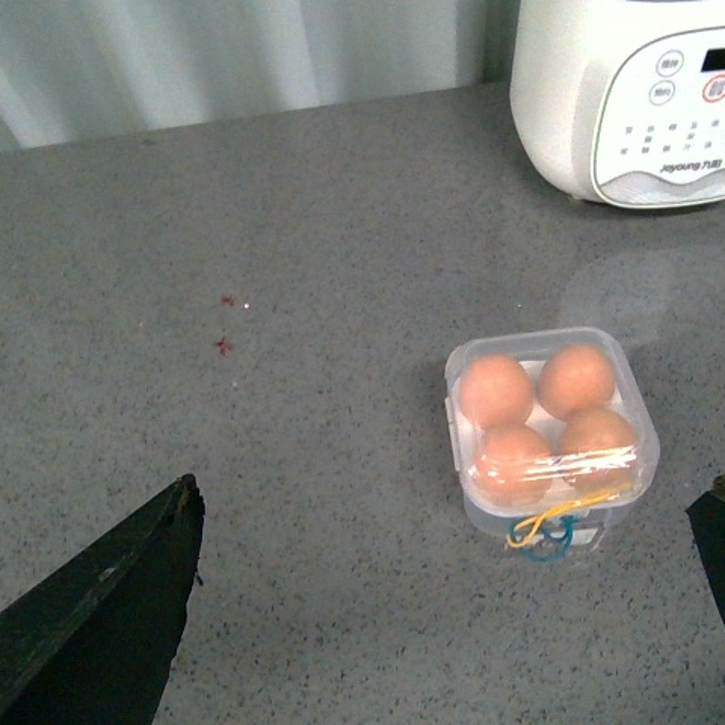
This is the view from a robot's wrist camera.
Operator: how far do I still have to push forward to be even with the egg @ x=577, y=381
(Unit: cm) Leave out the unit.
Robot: 20.4
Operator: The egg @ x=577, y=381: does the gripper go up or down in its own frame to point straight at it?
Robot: down
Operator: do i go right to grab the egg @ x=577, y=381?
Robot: Yes
